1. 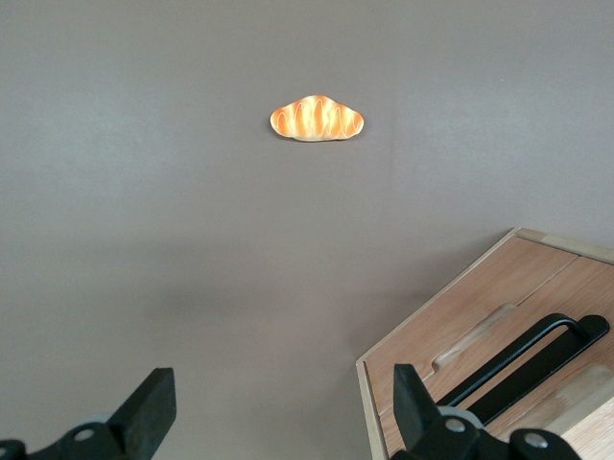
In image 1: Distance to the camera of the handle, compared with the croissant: closer.
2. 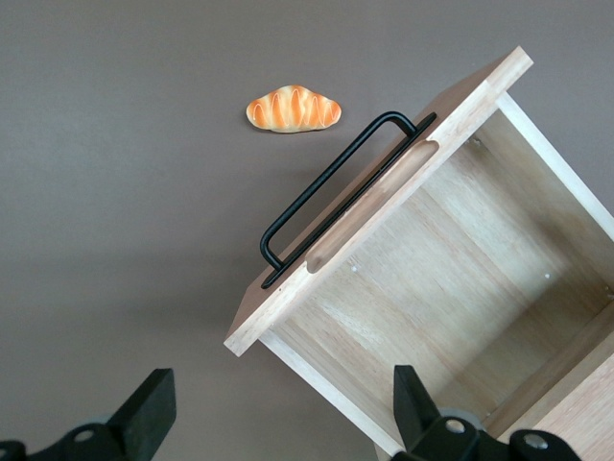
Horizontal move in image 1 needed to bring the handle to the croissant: left.
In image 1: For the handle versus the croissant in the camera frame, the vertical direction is down.
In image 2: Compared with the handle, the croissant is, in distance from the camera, farther.
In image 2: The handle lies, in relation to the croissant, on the right side of it in the image.
